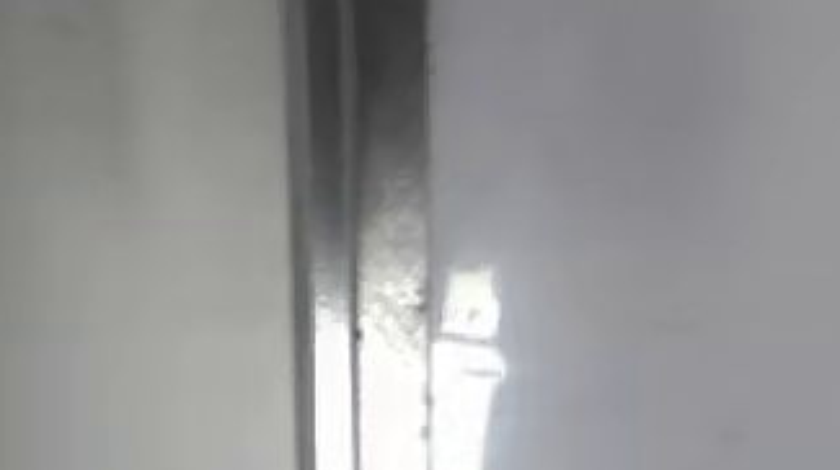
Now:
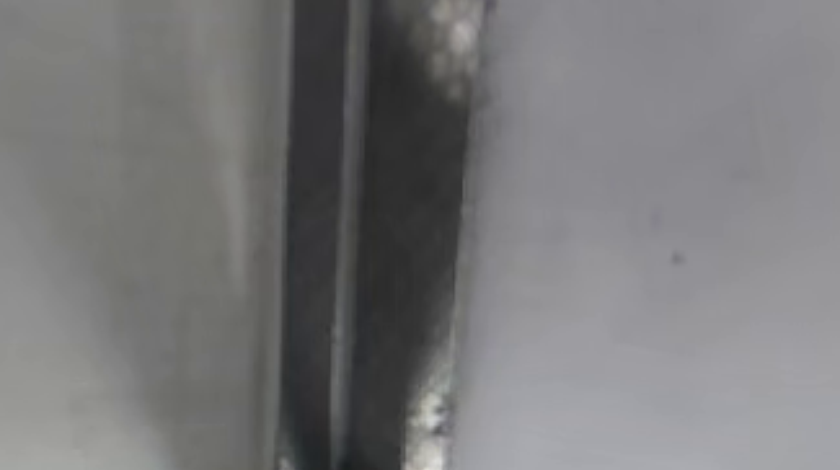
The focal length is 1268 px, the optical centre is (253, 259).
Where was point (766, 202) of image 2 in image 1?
[653, 154]
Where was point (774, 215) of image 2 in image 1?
[659, 163]
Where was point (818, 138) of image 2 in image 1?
[683, 109]
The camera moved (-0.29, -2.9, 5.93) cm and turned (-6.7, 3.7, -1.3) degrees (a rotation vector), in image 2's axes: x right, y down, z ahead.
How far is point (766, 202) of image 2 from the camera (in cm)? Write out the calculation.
Match in image 1: (653, 154)
Lens distortion: small
With the camera's turn undone = (653, 154) rotated by (6.7, -3.7, 1.3) degrees = (574, 14)
Shift in x = 574 − 766 = -192 px
Pixels from centre = 574 − 253 = 321 px
Depth = (focal length × move right − pixels from centre × move ahead) / shift = (1268 × (-0.29) − 321 × 5.93) / (-192) = (-367.72 − 1903.53) / (-192) = -2271.25 / (-192) = 11.8 cm
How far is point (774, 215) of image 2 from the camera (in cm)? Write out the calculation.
Match in image 1: (659, 163)
Lens distortion: small
With the camera's turn undone = (659, 163) rotated by (6.7, -3.7, 1.3) degrees = (580, 23)
Shift in x = 580 − 774 = -194 px
Pixels from centre = 580 − 253 = 327 px
Depth = (focal length × move right − pixels from centre × move ahead) / shift = (1268 × (-0.29) − 327 × 5.93) / (-194) = (-367.72 − 1939.11) / (-194) = -2306.83 / (-194) = 11.9 cm
